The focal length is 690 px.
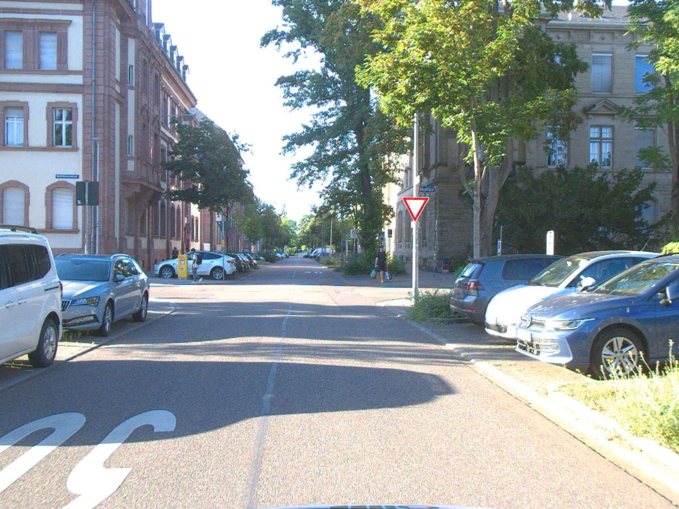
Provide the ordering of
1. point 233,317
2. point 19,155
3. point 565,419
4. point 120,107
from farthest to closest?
point 120,107
point 19,155
point 233,317
point 565,419

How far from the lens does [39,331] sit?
30.1ft

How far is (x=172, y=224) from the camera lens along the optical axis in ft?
194

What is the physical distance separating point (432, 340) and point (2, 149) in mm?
33307

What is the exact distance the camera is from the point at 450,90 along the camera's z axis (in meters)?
16.3

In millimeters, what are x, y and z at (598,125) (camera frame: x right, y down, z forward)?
(18560, -8815, 48868)

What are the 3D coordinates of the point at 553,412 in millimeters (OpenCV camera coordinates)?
(2099, 1483, 6716)

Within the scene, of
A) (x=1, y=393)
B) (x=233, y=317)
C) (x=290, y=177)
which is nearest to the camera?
(x=1, y=393)

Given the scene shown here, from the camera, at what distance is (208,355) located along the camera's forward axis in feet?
34.2

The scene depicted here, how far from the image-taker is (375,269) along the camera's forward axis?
3708cm

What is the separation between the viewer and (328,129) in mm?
46227

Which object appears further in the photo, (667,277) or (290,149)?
(290,149)

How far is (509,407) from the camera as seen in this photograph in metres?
6.86

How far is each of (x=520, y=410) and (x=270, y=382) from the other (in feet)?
9.33

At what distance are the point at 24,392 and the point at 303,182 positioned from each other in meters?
40.6

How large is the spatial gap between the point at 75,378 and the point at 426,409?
446 centimetres

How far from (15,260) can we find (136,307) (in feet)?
22.0

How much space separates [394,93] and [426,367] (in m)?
9.45

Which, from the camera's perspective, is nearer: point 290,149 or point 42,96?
point 42,96

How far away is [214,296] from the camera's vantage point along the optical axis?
80.3ft

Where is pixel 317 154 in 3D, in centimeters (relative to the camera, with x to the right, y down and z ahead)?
(-142, -614, 4407)

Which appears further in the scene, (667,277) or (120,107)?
(120,107)

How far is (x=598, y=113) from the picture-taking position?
48.6 metres
